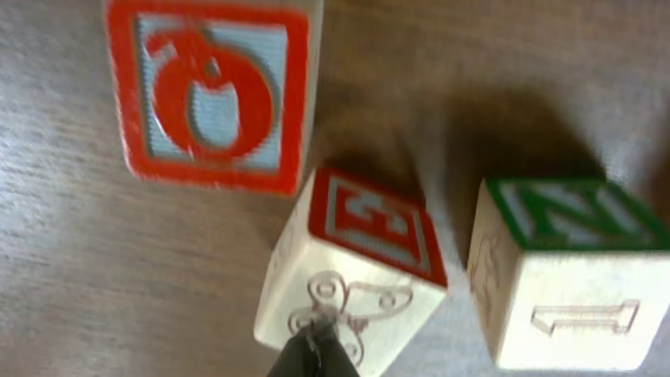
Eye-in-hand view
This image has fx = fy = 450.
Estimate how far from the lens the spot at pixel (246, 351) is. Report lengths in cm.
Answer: About 13.9 cm
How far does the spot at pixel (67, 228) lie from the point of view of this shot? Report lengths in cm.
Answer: About 11.8 cm
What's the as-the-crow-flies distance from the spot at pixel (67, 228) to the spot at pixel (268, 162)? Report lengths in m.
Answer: About 0.077 m
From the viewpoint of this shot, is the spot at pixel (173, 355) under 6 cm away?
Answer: Nope
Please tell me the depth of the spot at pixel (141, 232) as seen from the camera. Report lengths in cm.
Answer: About 11.8 cm
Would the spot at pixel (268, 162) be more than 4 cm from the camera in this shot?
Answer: Yep
